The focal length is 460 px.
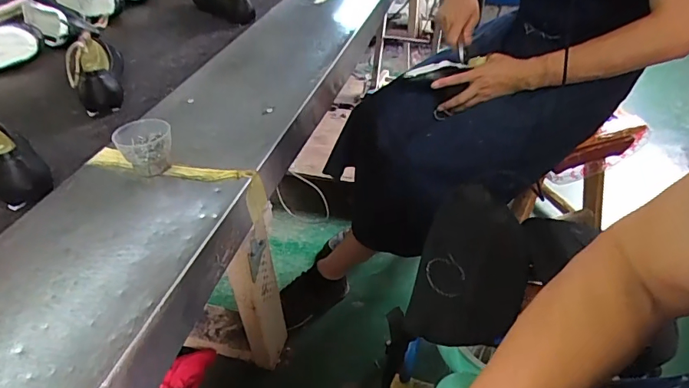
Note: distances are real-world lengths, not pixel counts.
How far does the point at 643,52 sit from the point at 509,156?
0.29 m

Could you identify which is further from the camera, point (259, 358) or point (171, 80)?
point (259, 358)

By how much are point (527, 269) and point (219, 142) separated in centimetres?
48.6

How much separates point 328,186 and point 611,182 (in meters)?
1.14

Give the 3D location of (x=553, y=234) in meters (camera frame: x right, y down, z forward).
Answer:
(0.320, 0.062, 0.703)

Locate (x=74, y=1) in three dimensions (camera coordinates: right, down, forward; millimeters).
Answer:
(-711, -505, 1209)

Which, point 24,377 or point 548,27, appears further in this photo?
point 548,27

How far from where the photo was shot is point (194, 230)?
47.9 centimetres

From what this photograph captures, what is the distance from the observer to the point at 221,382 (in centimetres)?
104.9

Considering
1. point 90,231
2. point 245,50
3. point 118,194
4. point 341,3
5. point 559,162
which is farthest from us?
point 341,3

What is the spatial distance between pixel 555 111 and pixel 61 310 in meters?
0.89

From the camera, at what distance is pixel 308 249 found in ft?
4.64

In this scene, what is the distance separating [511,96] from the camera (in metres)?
0.95

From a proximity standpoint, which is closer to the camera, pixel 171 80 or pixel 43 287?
pixel 43 287

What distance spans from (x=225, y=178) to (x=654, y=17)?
78.9cm

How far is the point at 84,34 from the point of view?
2.493ft

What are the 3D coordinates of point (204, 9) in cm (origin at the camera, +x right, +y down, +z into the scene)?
(-36.4, -48.0, 119.6)

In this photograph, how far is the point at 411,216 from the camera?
3.308 ft

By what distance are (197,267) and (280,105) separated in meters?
0.31

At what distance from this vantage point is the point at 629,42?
0.83 m

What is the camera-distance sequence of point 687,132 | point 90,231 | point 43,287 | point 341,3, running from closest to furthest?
1. point 43,287
2. point 90,231
3. point 341,3
4. point 687,132

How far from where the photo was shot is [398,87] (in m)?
1.02

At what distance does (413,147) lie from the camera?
0.94m
